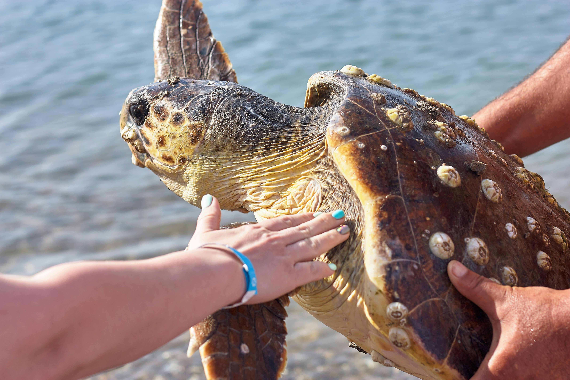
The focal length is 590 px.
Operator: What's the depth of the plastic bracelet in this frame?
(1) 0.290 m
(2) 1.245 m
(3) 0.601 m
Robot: (3)
